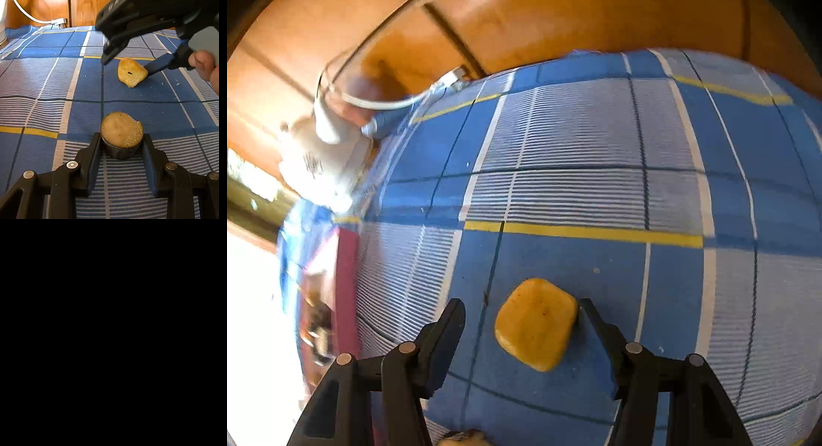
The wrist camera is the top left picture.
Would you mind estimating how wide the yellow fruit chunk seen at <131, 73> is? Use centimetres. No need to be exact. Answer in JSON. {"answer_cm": 4}
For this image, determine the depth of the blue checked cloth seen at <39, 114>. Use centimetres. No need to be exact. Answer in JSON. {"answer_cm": 13}
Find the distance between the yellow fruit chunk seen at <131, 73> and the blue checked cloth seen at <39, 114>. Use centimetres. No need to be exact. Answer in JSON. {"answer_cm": 12}
